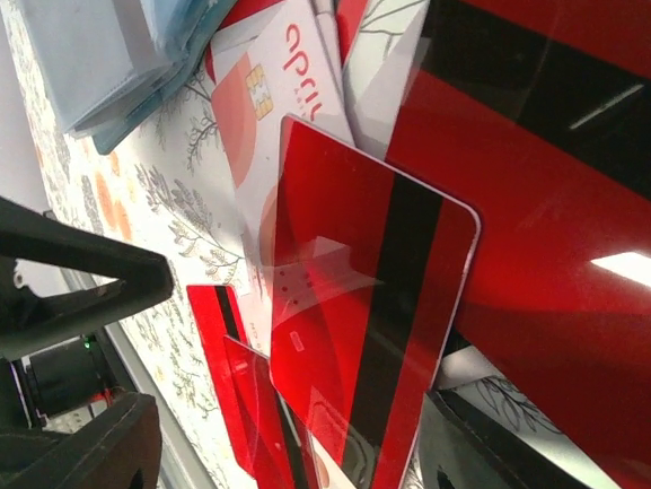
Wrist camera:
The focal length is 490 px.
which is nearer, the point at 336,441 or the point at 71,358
point at 336,441
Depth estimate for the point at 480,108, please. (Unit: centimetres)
6.8
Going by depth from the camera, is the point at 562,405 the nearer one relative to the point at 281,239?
Yes.
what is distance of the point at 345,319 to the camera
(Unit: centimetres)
10.7
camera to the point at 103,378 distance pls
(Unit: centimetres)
42.8
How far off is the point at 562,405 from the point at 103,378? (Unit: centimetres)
44.2
